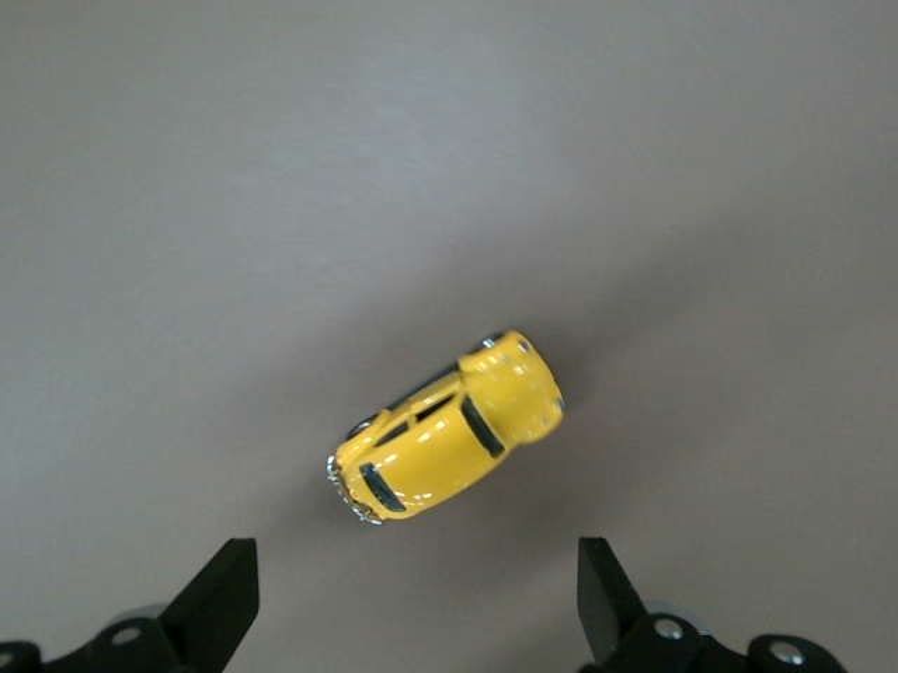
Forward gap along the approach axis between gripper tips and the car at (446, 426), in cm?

About 6.2cm.

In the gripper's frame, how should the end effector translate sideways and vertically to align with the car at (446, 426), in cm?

Right by 0.8cm / up by 2.2cm.

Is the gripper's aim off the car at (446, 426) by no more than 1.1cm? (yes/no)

No.

